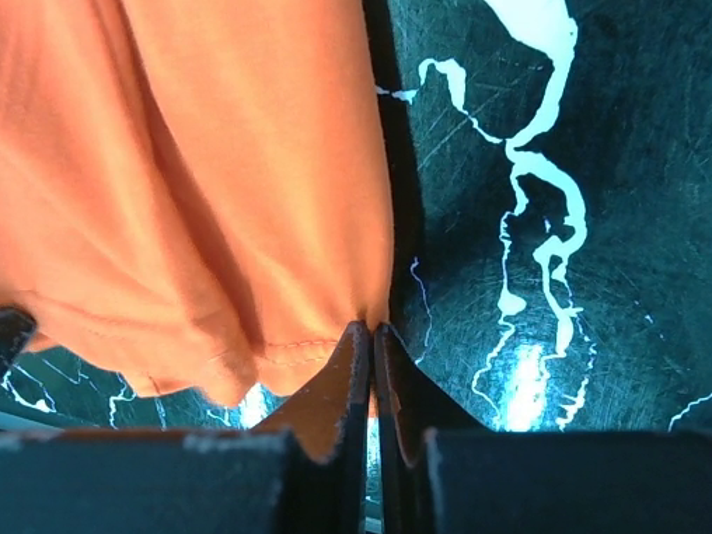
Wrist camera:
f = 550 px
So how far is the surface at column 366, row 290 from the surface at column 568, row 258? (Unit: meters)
0.050 meters.
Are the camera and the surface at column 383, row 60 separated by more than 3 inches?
Yes.
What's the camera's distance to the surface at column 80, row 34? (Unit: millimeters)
128 millimeters.
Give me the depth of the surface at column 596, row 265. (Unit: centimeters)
12.8 centimeters.
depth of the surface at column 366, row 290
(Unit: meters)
0.142 meters.
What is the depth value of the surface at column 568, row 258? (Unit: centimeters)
12.9 centimeters.
